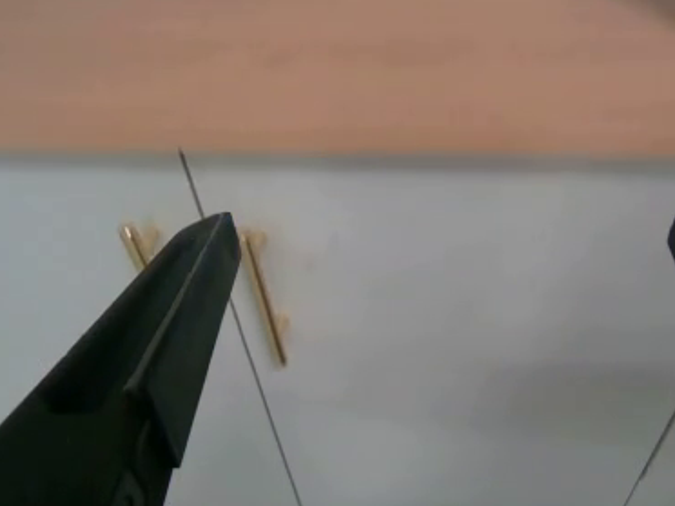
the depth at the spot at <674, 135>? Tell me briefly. Maybe 12.7 inches.
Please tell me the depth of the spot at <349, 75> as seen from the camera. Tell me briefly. I'd estimate 16.0 inches.
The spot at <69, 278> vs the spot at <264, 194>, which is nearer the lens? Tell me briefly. Closer: the spot at <264, 194>
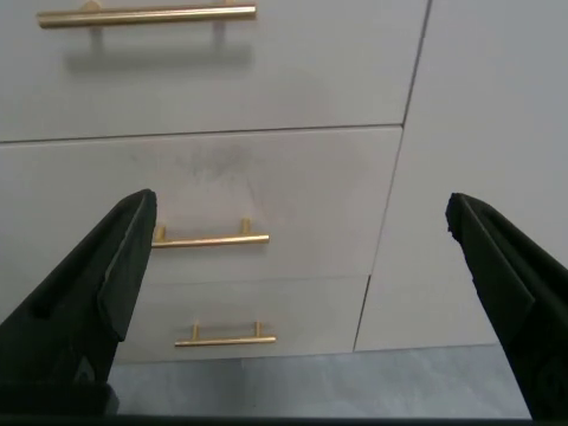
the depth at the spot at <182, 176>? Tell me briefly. Maybe 14.6 inches.
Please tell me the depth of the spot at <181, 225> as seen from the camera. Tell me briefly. I'd estimate 16.5 inches.
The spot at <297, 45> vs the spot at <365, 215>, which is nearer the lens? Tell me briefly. Closer: the spot at <297, 45>
